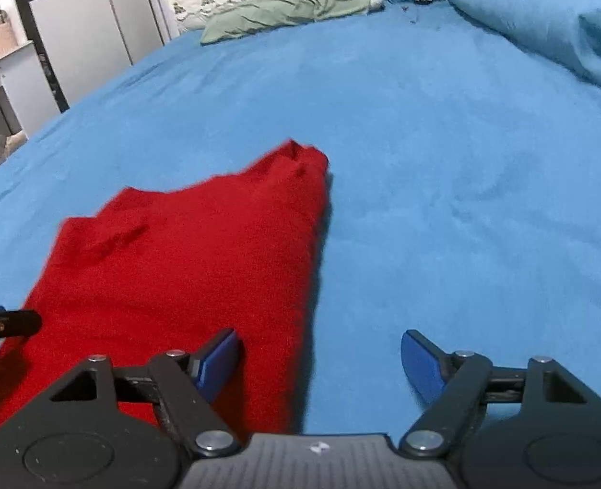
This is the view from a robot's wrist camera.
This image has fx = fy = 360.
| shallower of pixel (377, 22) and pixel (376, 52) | Pixel (376, 52) |
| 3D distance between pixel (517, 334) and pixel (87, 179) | 49 cm |
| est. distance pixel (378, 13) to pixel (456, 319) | 107 cm |
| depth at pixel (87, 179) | 42 cm |
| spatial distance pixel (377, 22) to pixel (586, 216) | 81 cm |
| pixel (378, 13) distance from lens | 91 cm |
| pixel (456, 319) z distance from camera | 17 cm |
